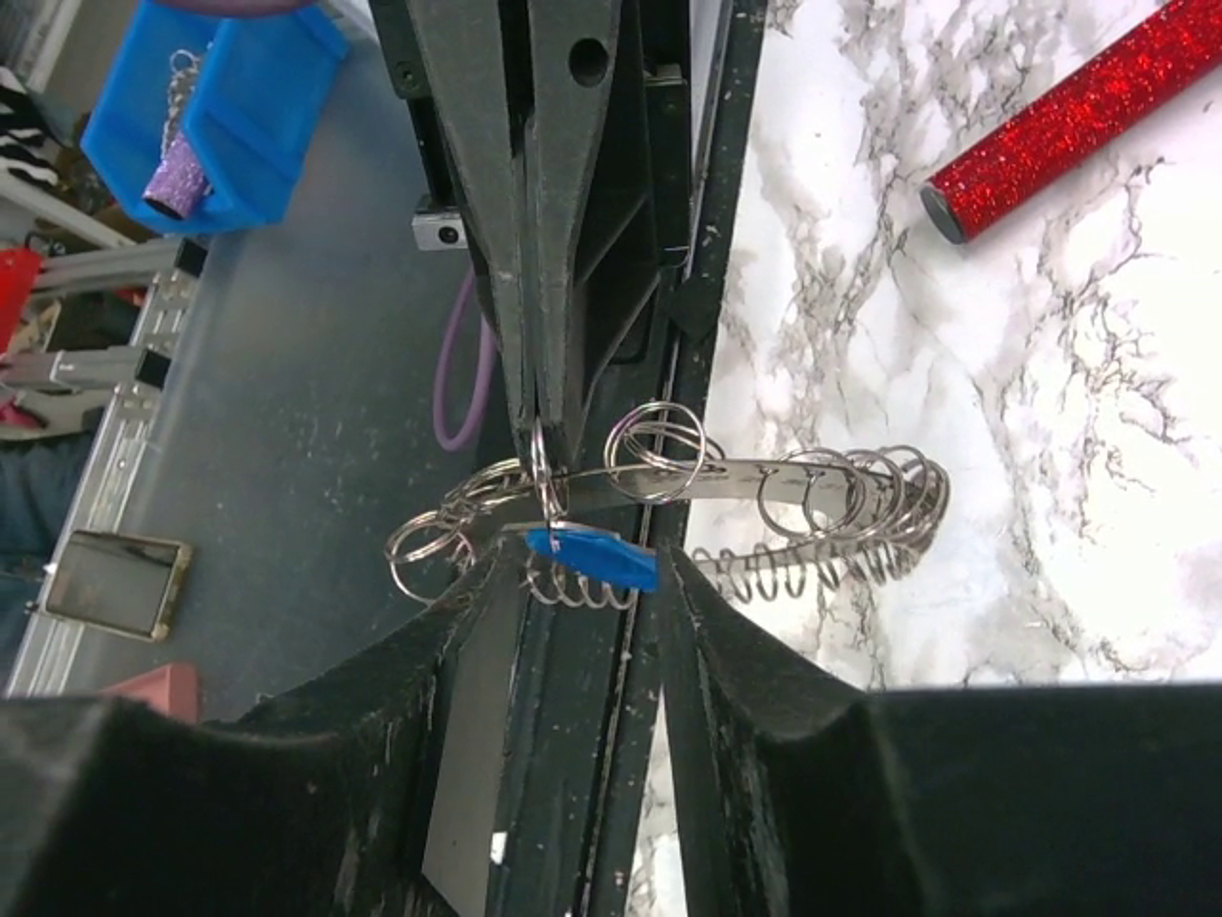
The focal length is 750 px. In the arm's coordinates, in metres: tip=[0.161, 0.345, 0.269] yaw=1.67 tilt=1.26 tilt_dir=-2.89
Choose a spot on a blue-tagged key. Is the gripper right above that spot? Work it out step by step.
Blue-tagged key: pixel (617, 572)
Spot straight below the gripper: (626, 579)
Offset right in the picture ≈ -0.002 m
Offset up in the picture ≈ 0.002 m
Picture right, in the arm's axes = (cos(yaw), sin(yaw)) = (cos(1.67), sin(1.67)) = (-0.099, 0.995)
Picture up, in the arm's axes = (-sin(yaw), cos(yaw)) = (-0.995, -0.099)
Move = offset right × picture right + offset up × picture up = -0.002 × (-0.099, 0.995) + 0.002 × (-0.995, -0.099) = (-0.002, -0.002) m
New position = tip + move = (0.161, 0.345) + (-0.002, -0.002) = (0.159, 0.343) m
Distance to move = √((-0.002)² + (-0.002)²) = 0.003 m
Lined up (within 0.02 m)? 0.003 < 0.02, so yes
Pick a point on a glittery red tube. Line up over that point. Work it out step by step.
Glittery red tube: pixel (1173, 48)
Spot straight below the gripper: (626, 579)
Offset right in the picture ≈ 0.196 m
Offset up in the picture ≈ 0.267 m
Picture right, in the arm's axes = (cos(yaw), sin(yaw)) = (cos(1.67), sin(1.67)) = (-0.099, 0.995)
Picture up, in the arm's axes = (-sin(yaw), cos(yaw)) = (-0.995, -0.099)
Move = offset right × picture right + offset up × picture up = 0.196 × (-0.099, 0.995) + 0.267 × (-0.995, -0.099) = (-0.285, 0.169) m
New position = tip + move = (0.161, 0.345) + (-0.285, 0.169) = (-0.124, 0.514) m
Distance to move = √((-0.285)² + 0.169²) = 0.331 m
Already lined up (within 0.02 m)? 0.331 ≥ 0.02, so no
